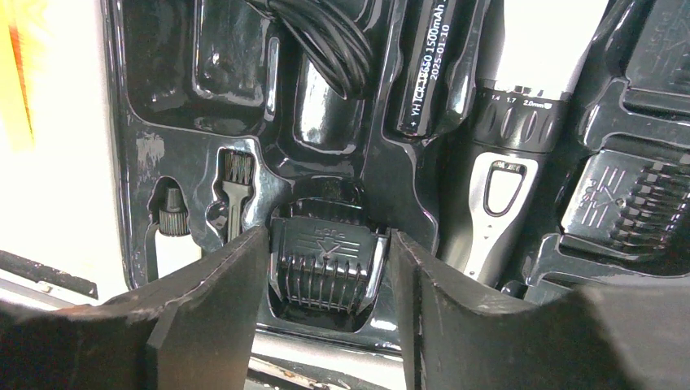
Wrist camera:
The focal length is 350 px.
**Question:** Does a leftward nudge carry the small bottle located at (178, 251) away from the centre or toward the centre of the image?
**Answer:** away from the centre

**Question:** In image coordinates where y increases downward, which object has the bigger y value: the small bottle located at (178, 251) or the small brush located at (238, 176)?
**Answer:** the small bottle

**Question:** With x increasing rightward, is the step dx from the image centre to the small brush located at (238, 176) positive?
**Answer:** no

**Question:** If someone viewed this photo upside down, would the small bottle located at (178, 251) look higher than the small brush located at (238, 176) to them?
**Answer:** yes

**Question:** If the robot kept only the right half of the image, would the small brush located at (238, 176) still be visible?
**Answer:** no

